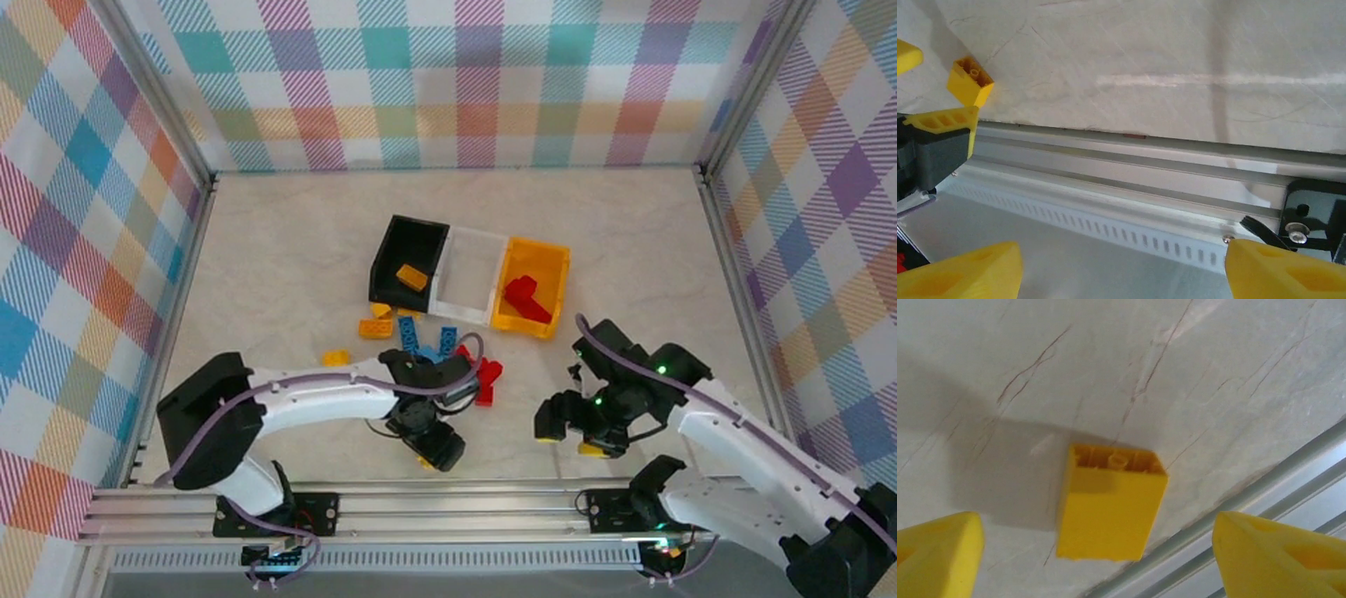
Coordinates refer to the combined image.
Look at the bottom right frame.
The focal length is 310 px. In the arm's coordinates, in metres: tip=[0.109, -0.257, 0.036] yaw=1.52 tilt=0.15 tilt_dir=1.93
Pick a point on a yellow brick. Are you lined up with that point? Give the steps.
Yellow brick: pixel (1108, 502)
Spot straight below the gripper: (1095, 510)
Gap right in the image ≈ 0.005 m
Gap up in the image ≈ 0.002 m
Image right, in the arm's axes = (cos(yaw), sin(yaw)) = (cos(1.52), sin(1.52)) = (0.051, 0.999)
Image up, in the arm's axes = (-sin(yaw), cos(yaw)) = (-0.999, 0.051)
Move = gap right × image right + gap up × image up = 0.005 × (0.051, 0.999) + 0.002 × (-0.999, 0.051) = (-0.002, 0.005) m
Target = tip + move = (0.109, -0.257) + (-0.002, 0.005) = (0.107, -0.252) m
Distance to move = √((-0.002)² + 0.005²) = 0.005 m
Lined up (within 0.02 m)? 0.005 < 0.02, so yes
